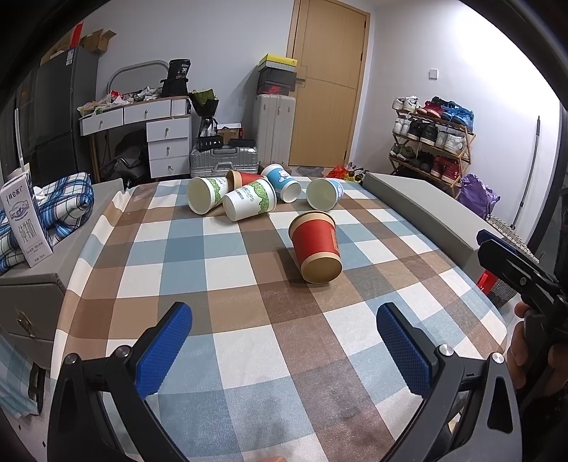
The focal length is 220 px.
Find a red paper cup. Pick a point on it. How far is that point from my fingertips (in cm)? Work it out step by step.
Where the fingertips would meet: at (284, 300), depth ≈ 13.1 cm
Red paper cup: at (315, 245), depth ≈ 27.1 cm
Forward = object depth − fingertip depth = 27.1 − 13.1 = 14.0 cm
Right of the fingertips ≈ 3.9 cm
Down from the fingertips ≈ -3.2 cm
Straight-line distance = √(forward² + right² + down²) = √(14.0² + 3.9² + (-3.2)²) = 14.9 cm
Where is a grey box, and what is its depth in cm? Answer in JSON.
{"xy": [426, 210], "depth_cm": 45.6}
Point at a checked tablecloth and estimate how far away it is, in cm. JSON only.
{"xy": [212, 284], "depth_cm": 26.5}
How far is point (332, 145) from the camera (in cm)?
225.7
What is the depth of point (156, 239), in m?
0.323
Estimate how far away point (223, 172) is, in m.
1.416
